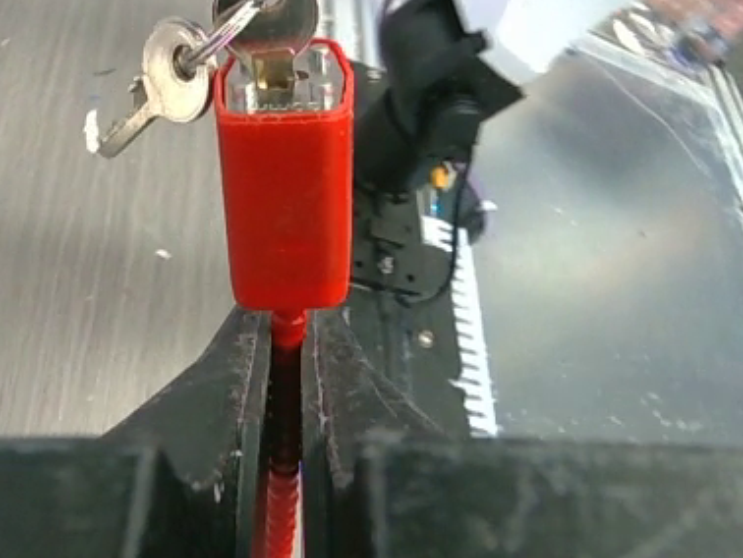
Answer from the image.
### Report the point-to-point distance between the red padlock at x=284, y=130 and the silver key at x=166, y=93.
(A) 110 mm
(B) 25 mm
(C) 52 mm
(D) 230 mm
B

### open gripper how much for the red padlock at x=284, y=130?
17 mm

### How long would the red padlock at x=284, y=130 be if I held it up to a ruler?
(A) 35 mm
(B) 22 mm
A

